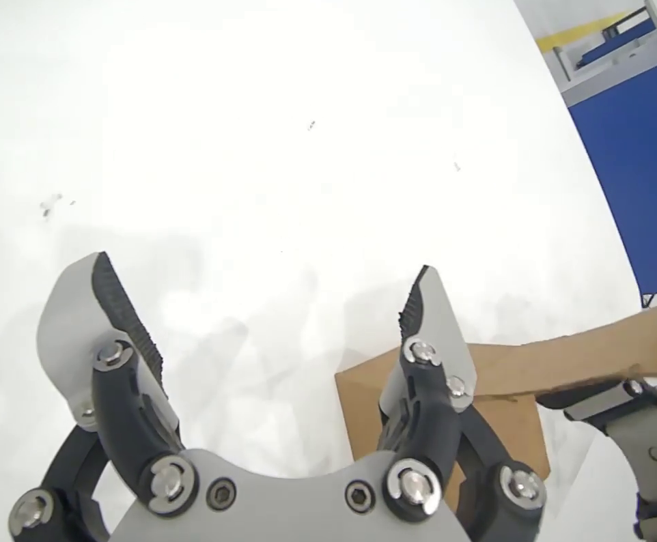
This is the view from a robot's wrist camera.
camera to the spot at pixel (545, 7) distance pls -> Roughly 91.3in from the viewpoint.
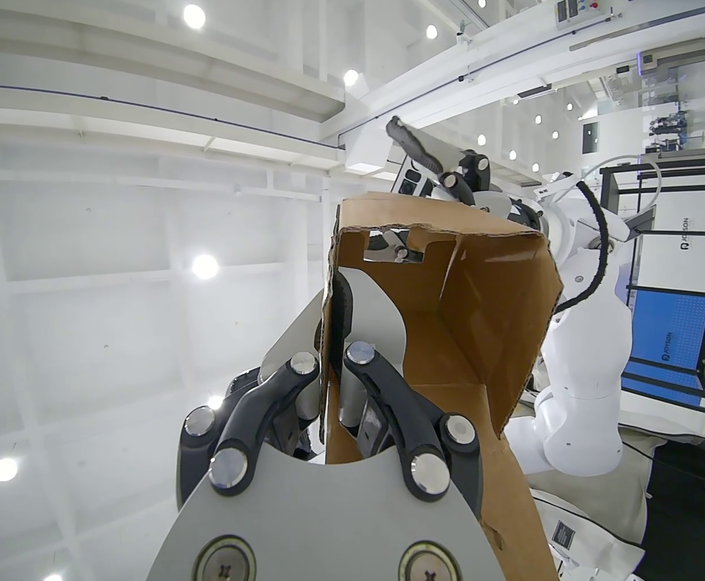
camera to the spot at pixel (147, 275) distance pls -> Roughly 153.6in from the viewpoint.
